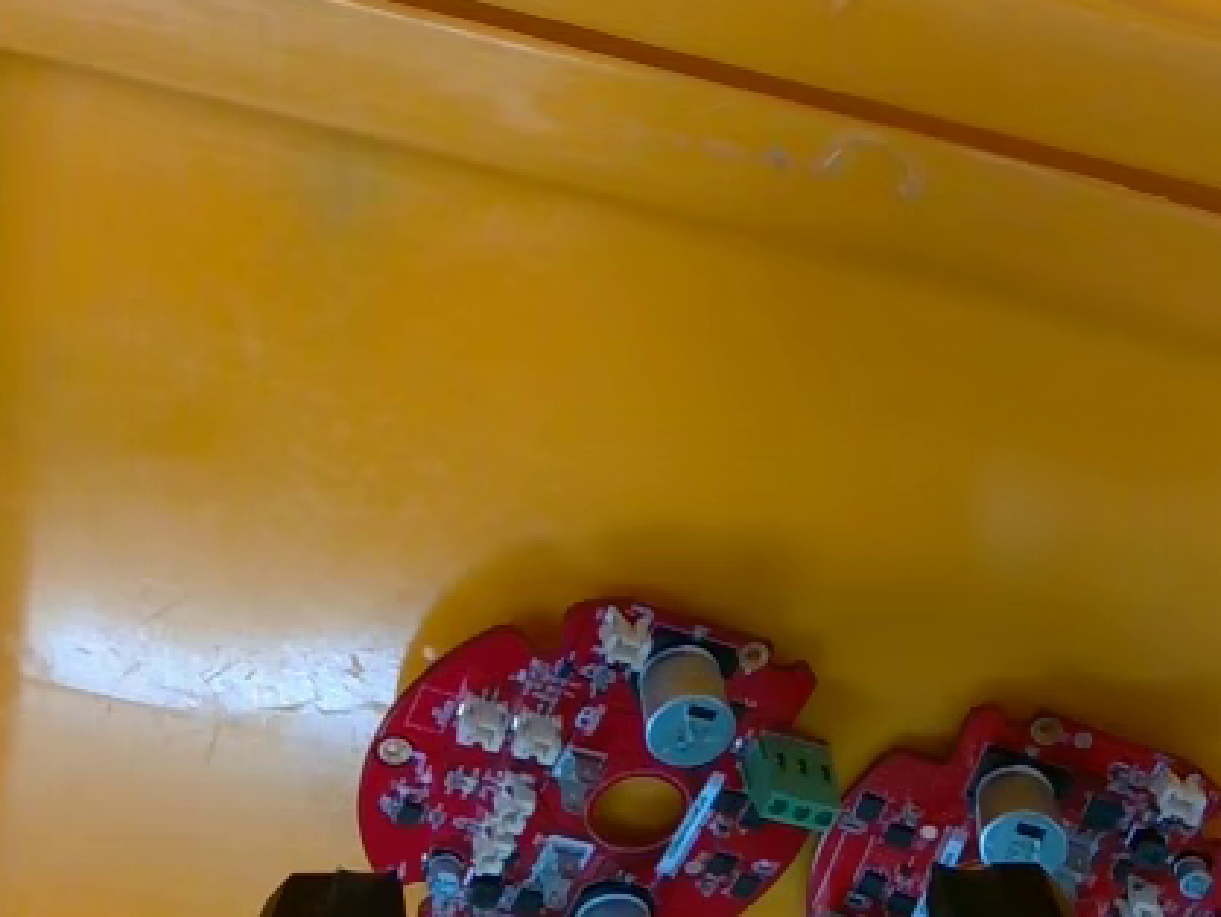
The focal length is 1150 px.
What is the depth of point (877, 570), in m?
0.217
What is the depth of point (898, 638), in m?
0.222
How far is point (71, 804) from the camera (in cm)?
23.9
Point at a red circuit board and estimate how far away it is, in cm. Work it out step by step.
Pixel: (582, 719)
Edges: (367, 770), (743, 791)
Size in the image = √((743 - 367)² + (791 - 770)²) = 377 px
Real size ≈ 7.3 cm
Distance = focal length × real size / size in the image = 1150 × 7.3 / 377 = 22.3 cm
